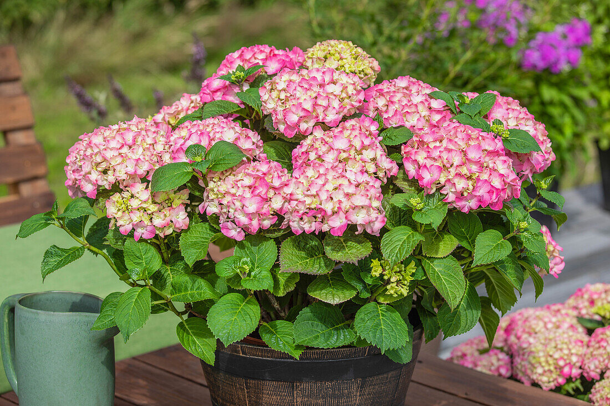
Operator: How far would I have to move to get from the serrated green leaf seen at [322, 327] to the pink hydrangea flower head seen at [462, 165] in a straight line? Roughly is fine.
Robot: 0.3 m.
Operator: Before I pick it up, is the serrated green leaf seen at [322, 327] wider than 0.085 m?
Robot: No.
